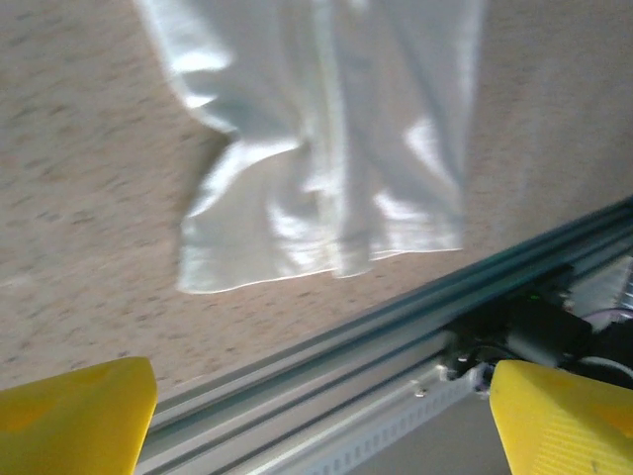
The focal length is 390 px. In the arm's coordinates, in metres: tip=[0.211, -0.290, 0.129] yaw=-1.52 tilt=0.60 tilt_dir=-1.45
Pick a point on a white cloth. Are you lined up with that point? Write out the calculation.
White cloth: at (339, 98)
Spot straight below the gripper: (185, 224)
Gap right in the picture ≈ 0.087 m
Gap up in the picture ≈ 0.052 m
Picture right, in the arm's axes = (cos(yaw), sin(yaw)) = (cos(-1.52), sin(-1.52)) = (0.051, -0.999)
Picture up, in the arm's axes = (-sin(yaw), cos(yaw)) = (0.999, 0.051)
Move = gap right · picture right + gap up · picture up = 0.087 · (0.051, -0.999) + 0.052 · (0.999, 0.051) = (0.056, -0.084) m
Goal = tip + move = (0.211, -0.290) + (0.056, -0.084) = (0.267, -0.374) m
Length of the move = √(0.056² + (-0.084)²) = 0.101 m
Lined up (within 0.02 m)? 0.101 ≥ 0.02, so no
